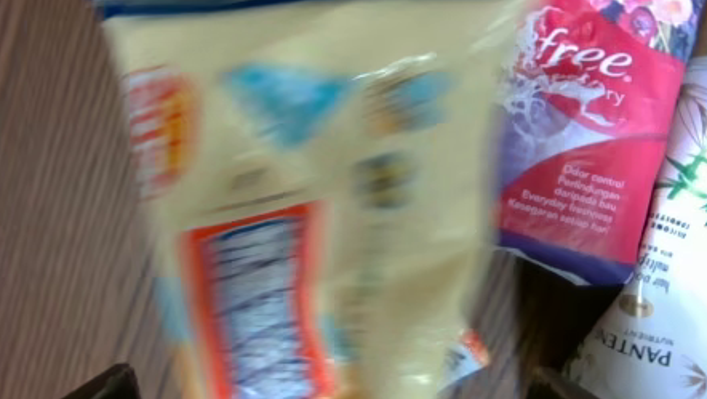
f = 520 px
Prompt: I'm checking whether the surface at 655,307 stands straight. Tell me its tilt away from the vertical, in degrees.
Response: ~84°

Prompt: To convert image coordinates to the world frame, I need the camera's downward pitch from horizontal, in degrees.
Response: ~88°

